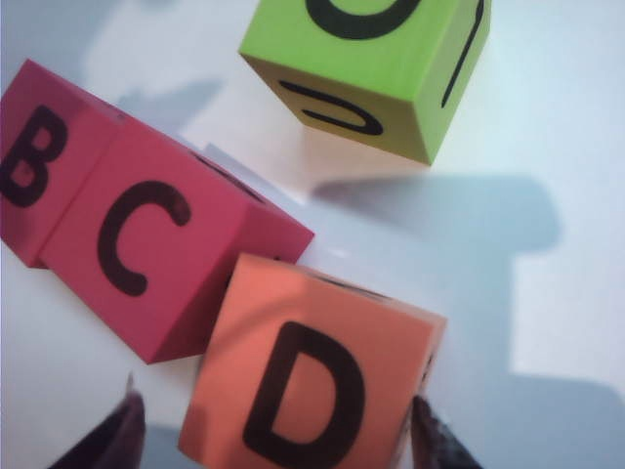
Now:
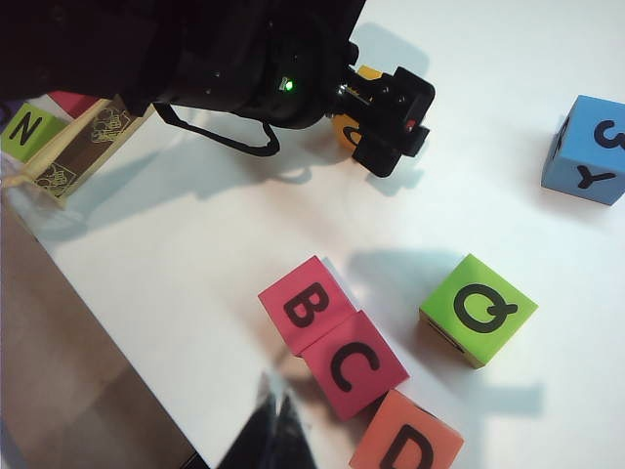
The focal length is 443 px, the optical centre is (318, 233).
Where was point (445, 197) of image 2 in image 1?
out of view
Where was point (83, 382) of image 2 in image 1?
hidden
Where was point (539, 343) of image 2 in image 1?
[538, 62]
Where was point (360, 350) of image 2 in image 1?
[147, 198]
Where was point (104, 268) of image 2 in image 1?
out of view
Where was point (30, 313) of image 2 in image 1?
hidden
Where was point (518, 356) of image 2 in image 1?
[503, 105]
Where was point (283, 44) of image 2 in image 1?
moved
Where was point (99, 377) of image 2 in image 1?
hidden
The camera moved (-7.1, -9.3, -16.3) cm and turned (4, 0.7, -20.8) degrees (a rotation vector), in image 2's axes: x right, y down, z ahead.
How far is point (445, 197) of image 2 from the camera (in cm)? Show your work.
Same point in image 1: out of view, so can't triangulate
Depth ≈ 35.8 cm
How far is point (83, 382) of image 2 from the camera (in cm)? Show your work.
Same point in image 1: hidden, so can't triangulate
Depth ≈ 119.8 cm
